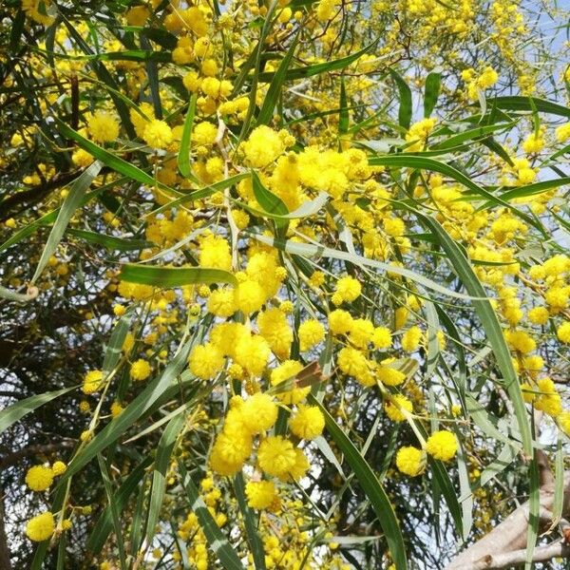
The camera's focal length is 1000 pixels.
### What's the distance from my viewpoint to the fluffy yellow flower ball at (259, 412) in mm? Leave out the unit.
319

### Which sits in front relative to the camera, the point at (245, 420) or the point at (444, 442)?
point at (245, 420)

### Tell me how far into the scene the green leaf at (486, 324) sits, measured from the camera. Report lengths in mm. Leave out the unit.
361

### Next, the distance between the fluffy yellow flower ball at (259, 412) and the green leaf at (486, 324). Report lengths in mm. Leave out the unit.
94

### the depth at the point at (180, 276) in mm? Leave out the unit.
318

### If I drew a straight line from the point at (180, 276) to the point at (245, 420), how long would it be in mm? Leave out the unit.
51

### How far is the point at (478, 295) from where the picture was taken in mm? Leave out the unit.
366

